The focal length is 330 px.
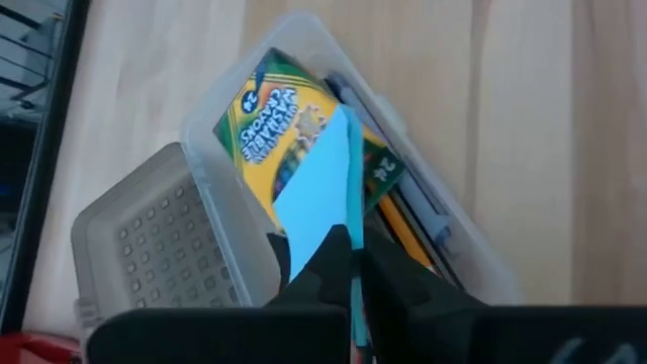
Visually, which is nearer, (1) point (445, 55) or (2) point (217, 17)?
(1) point (445, 55)

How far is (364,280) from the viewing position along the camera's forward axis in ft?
0.29

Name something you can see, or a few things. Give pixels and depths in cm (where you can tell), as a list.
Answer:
- clear case (460,252)
- crayon box (278,111): 19.4 cm

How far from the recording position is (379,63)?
214 mm

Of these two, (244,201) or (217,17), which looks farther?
(217,17)

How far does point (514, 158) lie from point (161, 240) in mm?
263

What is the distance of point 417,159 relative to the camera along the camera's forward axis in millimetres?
188

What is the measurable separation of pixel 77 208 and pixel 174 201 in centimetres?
18.3

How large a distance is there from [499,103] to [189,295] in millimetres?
248

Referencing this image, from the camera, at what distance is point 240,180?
9.87 inches

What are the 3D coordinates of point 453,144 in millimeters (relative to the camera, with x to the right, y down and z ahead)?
(71, -23, 183)

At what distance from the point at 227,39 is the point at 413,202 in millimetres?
226

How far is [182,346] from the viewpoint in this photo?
0.04m

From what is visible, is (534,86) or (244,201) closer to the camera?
(534,86)

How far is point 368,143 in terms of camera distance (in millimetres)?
166

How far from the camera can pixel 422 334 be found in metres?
0.05

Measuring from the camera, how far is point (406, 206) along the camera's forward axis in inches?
6.91

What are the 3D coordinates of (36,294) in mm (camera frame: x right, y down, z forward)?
(-343, 130, 385)
